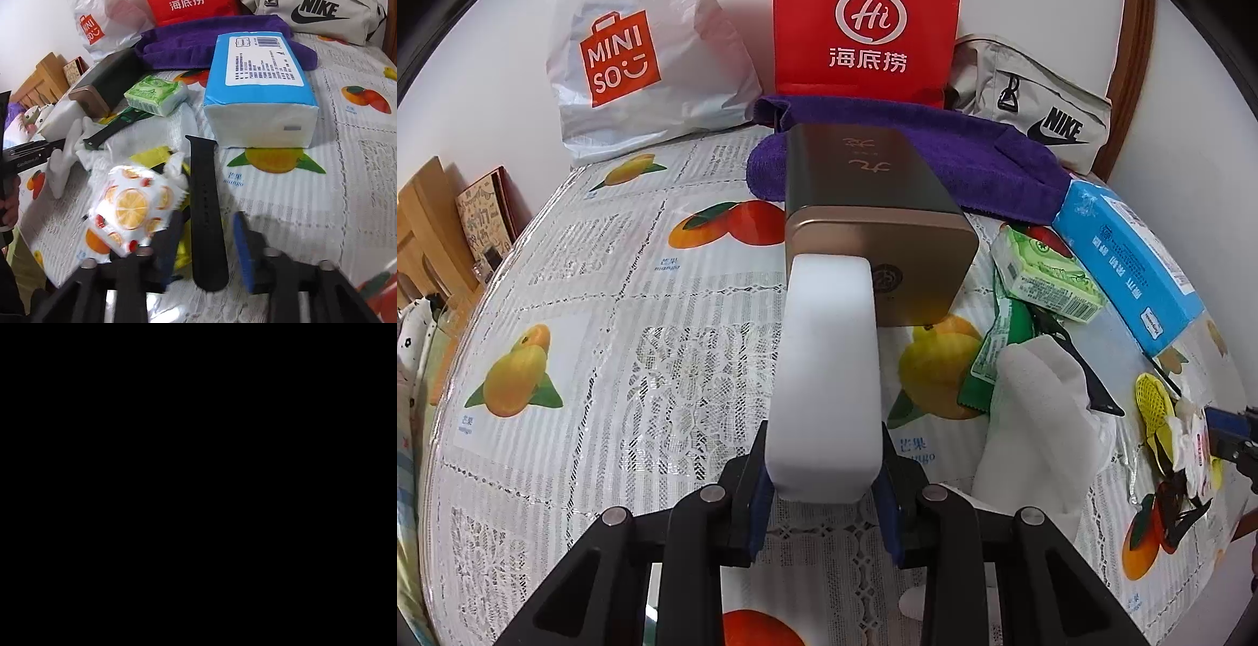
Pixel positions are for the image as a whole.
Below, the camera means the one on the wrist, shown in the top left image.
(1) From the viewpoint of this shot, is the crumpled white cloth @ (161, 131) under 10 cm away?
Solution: no
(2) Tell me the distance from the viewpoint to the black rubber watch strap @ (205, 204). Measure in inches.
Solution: Approximately 4.8 in.
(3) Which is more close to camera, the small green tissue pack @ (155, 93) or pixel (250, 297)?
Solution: Looks like pixel (250, 297).
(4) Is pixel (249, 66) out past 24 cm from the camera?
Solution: no
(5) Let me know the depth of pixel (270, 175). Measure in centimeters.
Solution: Roughly 14.8 cm.
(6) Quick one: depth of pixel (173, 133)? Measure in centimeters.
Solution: Its depth is about 20.5 cm.
